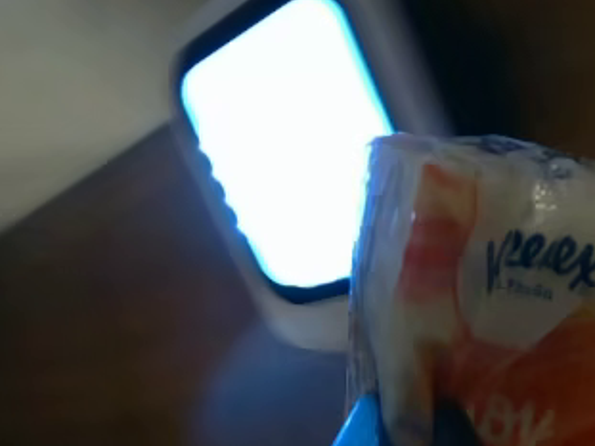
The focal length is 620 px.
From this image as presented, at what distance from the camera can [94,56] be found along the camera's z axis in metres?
0.30

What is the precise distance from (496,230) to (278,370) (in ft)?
0.78

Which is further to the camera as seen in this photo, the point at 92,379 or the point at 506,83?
the point at 92,379

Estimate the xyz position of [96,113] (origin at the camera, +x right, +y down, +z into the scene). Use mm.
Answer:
(-108, -61, 364)

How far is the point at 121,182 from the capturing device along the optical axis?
406mm

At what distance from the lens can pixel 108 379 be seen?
1.397ft

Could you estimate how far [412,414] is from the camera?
8.1 centimetres

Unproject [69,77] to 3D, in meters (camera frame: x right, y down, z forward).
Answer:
(-0.107, -0.070, 0.318)

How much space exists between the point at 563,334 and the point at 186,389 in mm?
303

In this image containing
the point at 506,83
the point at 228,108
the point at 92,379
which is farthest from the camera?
the point at 92,379

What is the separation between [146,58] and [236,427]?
0.19m

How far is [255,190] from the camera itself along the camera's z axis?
18.3 cm

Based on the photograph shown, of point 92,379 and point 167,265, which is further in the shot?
point 92,379

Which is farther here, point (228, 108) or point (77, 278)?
point (77, 278)

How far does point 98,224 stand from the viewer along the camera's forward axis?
1.406 feet

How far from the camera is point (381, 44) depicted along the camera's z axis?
0.473ft

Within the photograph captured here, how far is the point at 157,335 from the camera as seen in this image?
0.38 m

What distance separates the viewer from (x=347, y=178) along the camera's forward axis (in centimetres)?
16.3

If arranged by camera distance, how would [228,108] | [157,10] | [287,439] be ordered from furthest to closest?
[287,439]
[157,10]
[228,108]

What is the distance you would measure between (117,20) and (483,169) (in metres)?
0.23

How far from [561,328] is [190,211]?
0.936 feet

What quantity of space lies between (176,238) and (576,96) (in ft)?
0.78

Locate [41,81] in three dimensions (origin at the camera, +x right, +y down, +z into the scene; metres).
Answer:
(-0.119, -0.067, 0.316)
